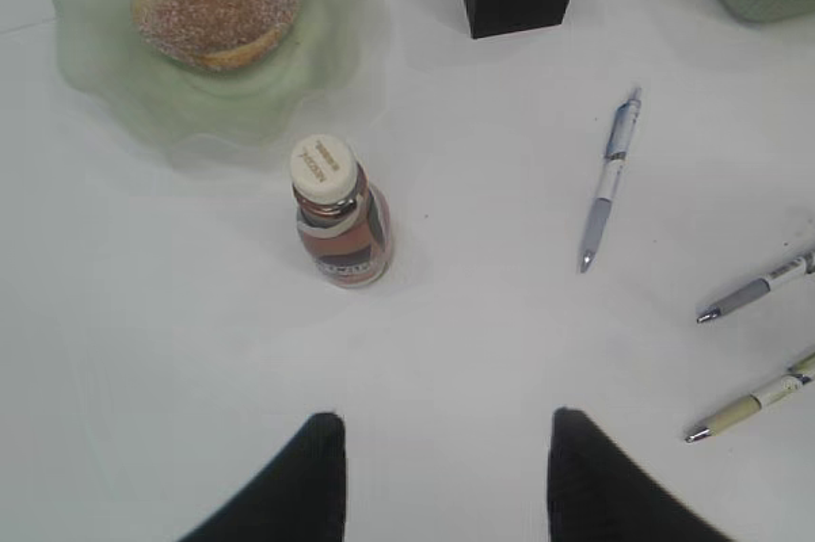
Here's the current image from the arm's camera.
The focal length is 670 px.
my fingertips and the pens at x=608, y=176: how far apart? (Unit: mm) About 401 mm straight-line.
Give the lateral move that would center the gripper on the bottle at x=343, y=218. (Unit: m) About 0.052 m to the left, I think.
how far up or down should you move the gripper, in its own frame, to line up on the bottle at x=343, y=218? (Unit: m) Move 0.022 m down.
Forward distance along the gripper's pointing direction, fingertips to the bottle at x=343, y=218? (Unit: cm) That'd be 24.0 cm.
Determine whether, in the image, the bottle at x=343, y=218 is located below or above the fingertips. In the image, the bottle at x=343, y=218 is above the fingertips.
